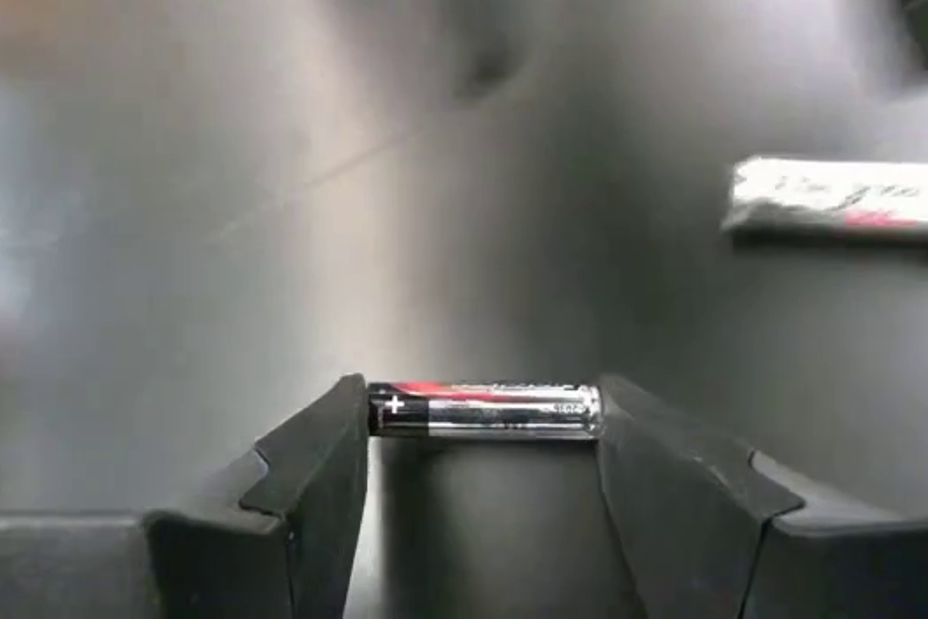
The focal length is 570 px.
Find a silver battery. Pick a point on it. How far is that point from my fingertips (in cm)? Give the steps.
Where the fingertips would meet: pixel (482, 407), depth ≈ 11.0 cm
Silver battery: pixel (484, 410), depth ≈ 10.5 cm
Ahead = object depth - fingertip depth = 10.5 - 11.0 = -0.5 cm
Right of the fingertips ≈ 0.0 cm
Down from the fingertips ≈ 0.0 cm
Straight-line distance = sqrt(ahead^2 + right^2 + down^2) = sqrt((-0.5)^2 + 0.0^2 + 0.0^2) = 0.5 cm
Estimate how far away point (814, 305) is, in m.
0.122
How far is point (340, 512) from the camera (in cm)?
7.9
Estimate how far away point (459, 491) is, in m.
0.117
